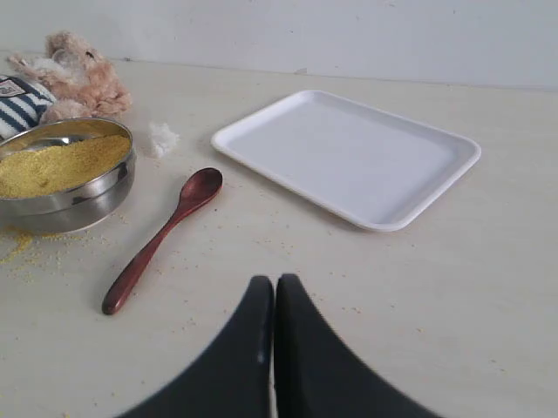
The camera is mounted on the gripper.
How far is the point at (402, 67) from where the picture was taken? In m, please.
0.627 m
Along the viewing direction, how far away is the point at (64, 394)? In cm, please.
27.9 cm
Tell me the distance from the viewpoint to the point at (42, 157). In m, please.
0.429 m
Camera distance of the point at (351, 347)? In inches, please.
11.6 in
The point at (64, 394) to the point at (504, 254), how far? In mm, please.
341 mm
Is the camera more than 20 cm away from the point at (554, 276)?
yes
